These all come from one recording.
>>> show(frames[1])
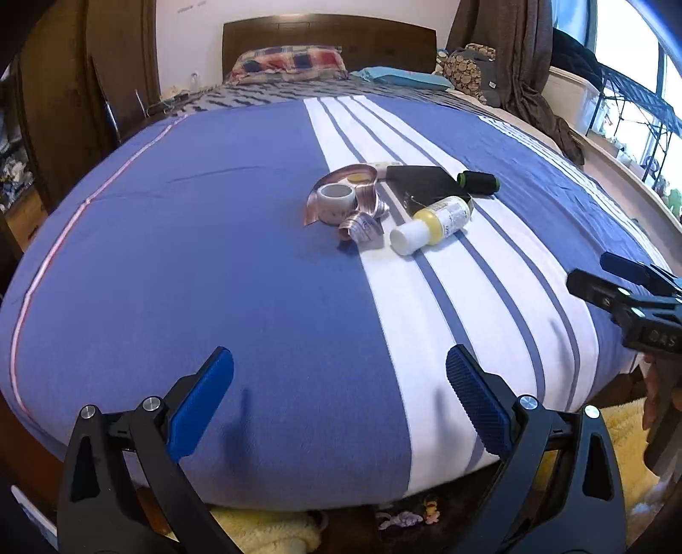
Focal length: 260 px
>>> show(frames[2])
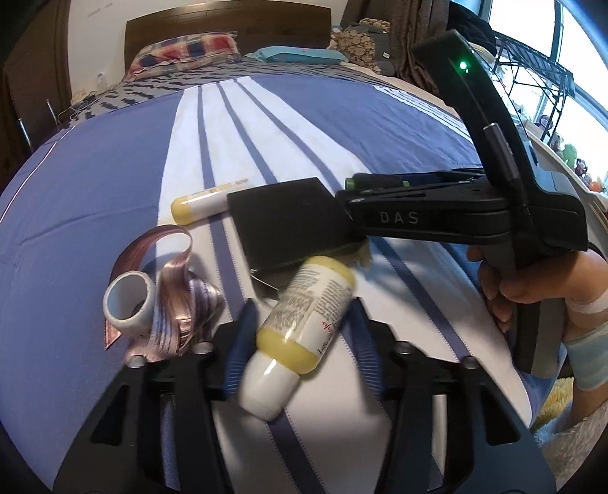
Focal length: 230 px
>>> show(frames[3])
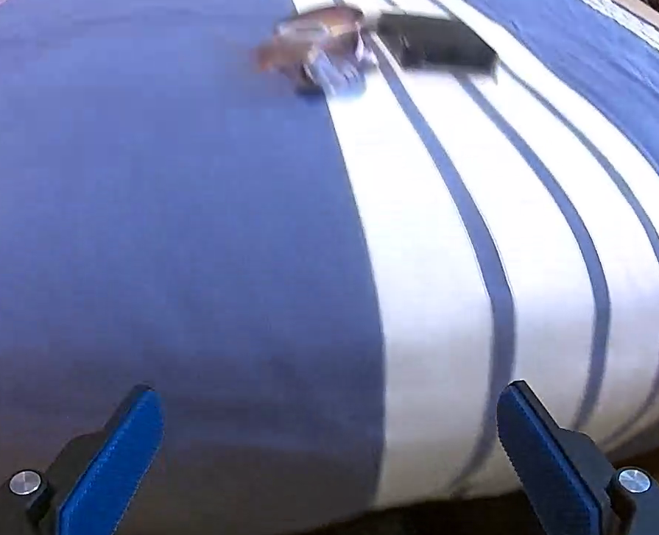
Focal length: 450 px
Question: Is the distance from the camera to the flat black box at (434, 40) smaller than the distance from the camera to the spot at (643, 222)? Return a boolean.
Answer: False

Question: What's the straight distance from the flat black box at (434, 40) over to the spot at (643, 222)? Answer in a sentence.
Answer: That's roughly 18.0 cm.

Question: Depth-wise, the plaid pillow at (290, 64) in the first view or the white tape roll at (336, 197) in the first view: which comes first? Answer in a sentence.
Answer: That would be the white tape roll.

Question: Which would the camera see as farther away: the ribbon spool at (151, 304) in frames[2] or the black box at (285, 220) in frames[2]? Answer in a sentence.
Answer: The black box is more distant.

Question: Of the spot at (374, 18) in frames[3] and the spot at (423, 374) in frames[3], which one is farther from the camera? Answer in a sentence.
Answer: The spot at (374, 18) in frames[3] is more distant.

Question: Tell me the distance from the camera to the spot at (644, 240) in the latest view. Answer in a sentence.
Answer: The depth is 19.0 cm.

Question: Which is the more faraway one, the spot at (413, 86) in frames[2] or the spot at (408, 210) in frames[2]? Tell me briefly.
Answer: The spot at (413, 86) in frames[2], by depth.

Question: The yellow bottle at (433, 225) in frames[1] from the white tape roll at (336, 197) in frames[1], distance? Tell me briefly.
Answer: Around 8.3 cm, point to point.

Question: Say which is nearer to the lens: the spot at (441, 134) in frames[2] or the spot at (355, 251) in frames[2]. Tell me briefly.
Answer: the spot at (355, 251) in frames[2]

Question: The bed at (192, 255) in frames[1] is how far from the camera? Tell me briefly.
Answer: Estimated at 19.5 cm.

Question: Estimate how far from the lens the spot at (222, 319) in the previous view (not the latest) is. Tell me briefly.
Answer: Close to 11.5 cm.

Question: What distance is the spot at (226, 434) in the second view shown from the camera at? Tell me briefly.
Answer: About 7.6 cm from the camera.

